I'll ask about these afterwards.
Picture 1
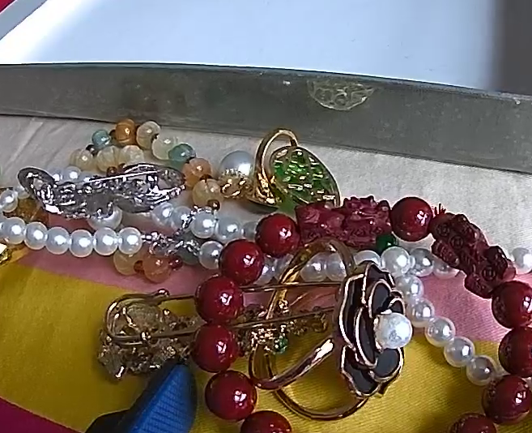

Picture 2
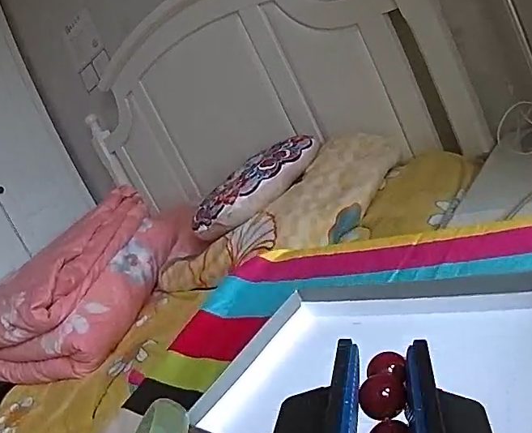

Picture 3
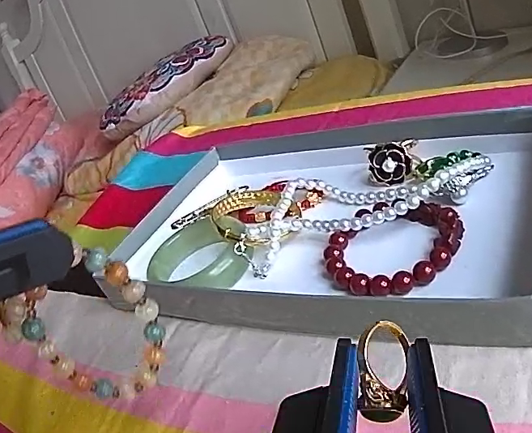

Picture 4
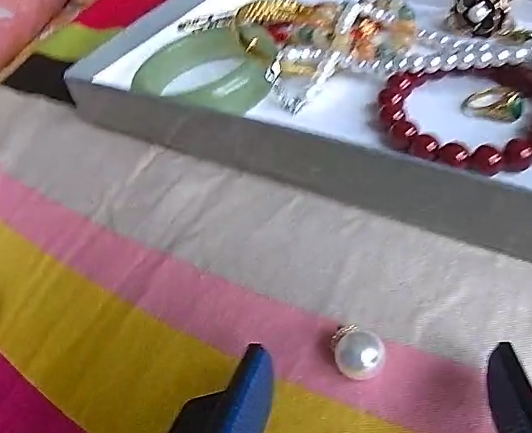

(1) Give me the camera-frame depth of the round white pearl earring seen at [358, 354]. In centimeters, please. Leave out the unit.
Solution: 12.6
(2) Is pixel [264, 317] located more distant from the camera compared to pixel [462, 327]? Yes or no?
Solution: yes
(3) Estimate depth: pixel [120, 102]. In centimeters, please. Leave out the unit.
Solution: 22.6
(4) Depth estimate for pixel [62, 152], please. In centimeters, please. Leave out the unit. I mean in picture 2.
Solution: 237.1
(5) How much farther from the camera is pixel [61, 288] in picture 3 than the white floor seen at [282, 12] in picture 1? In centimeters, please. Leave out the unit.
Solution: 19.6
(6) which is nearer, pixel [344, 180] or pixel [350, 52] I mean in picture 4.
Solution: pixel [344, 180]
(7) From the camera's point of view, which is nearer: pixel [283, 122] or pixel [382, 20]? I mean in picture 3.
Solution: pixel [283, 122]
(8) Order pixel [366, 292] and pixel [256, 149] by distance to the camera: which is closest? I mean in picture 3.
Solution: pixel [366, 292]
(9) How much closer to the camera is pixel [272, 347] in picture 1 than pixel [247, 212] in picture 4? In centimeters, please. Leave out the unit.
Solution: 7.0
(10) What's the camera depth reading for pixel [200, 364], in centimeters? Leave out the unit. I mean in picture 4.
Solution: 14.9
